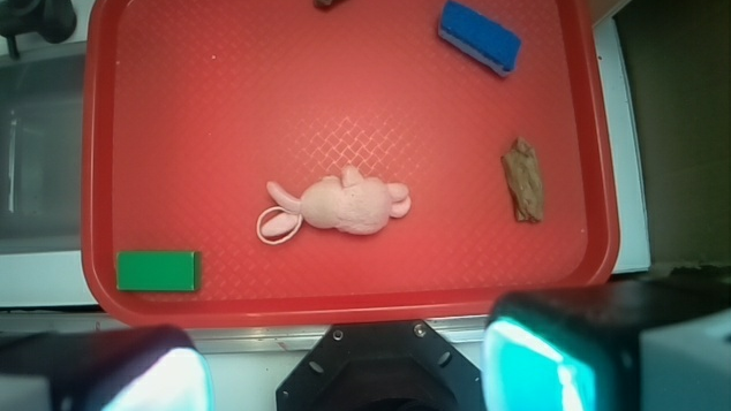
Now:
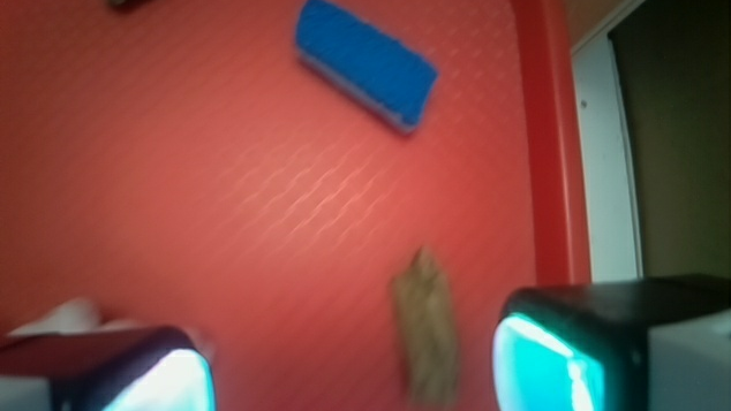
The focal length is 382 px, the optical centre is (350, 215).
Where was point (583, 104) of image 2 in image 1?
[600, 58]
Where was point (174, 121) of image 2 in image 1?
[372, 74]
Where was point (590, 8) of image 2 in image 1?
[602, 2]
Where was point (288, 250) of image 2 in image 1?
[445, 143]
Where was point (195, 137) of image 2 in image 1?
[385, 83]
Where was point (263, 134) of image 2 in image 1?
[423, 80]
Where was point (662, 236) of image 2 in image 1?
[649, 130]
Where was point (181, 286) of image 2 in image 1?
[388, 165]
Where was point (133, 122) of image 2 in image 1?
[348, 76]
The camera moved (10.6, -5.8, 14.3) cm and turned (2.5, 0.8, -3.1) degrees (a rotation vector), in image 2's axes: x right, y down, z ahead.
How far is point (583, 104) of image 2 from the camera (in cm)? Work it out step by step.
In image 1: (600, 58)
Lens distortion: too large to triangulate
Estimated depth ≈ 19.9 cm
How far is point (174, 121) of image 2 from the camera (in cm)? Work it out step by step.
In image 1: (372, 74)
Lens distortion: small
Corrected for the turn = (372, 74) rotated by (-2.5, -0.8, 3.1) degrees = (373, 94)
Disparity in x = 373 - 174 = 199 px
Pixels from centre = 373 - 350 = 23 px
Depth = (focal length · move right - pixels from centre · move ahead) / disparity = (382 · 10.6 - 23 · 14.3) / 199 = (4049.2 - 328.9) / 199 = 3720.3 / 199 = 18.7 cm
